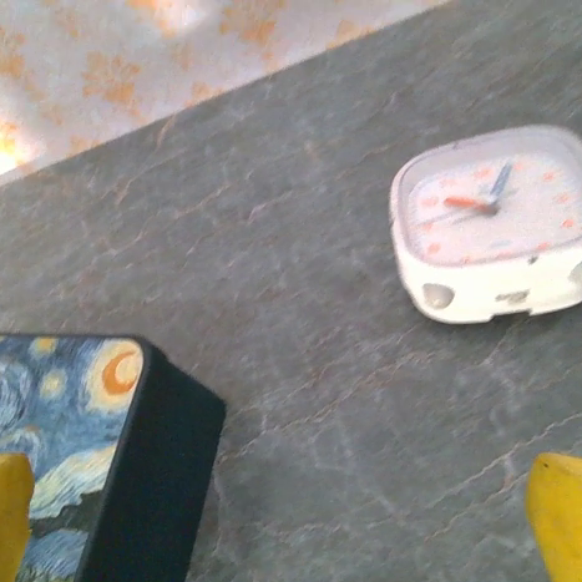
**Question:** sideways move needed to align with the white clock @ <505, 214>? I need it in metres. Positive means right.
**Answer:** +0.101

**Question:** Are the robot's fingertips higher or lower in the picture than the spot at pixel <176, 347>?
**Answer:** lower

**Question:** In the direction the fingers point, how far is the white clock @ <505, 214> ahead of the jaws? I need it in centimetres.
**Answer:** 14.4

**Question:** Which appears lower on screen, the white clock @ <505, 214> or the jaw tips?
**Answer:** the jaw tips

